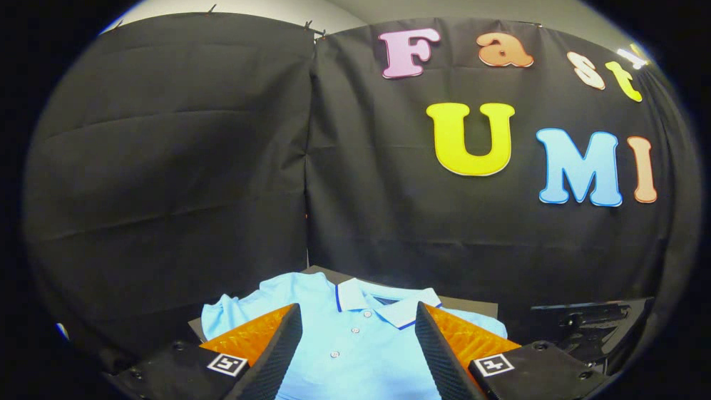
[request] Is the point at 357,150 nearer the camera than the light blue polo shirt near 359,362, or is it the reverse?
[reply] the light blue polo shirt near 359,362
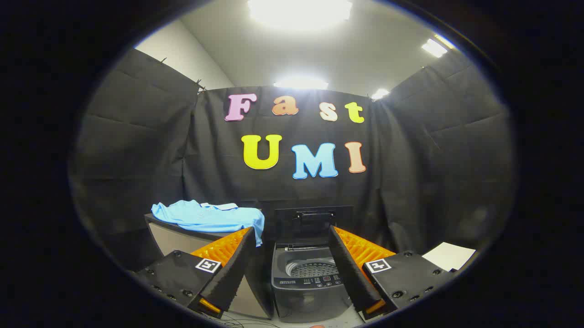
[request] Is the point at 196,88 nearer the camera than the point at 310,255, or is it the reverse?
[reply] the point at 310,255
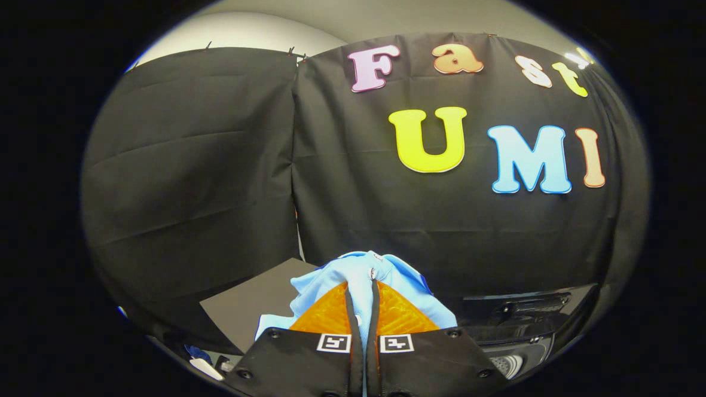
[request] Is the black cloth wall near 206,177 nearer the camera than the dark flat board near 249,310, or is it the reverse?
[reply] the dark flat board
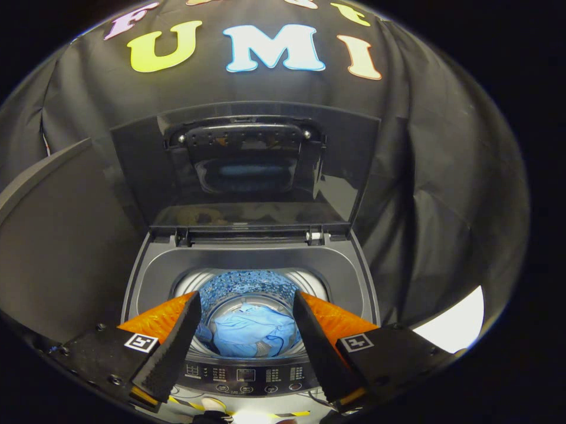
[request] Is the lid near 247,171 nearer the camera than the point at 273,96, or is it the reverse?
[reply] the lid near 247,171
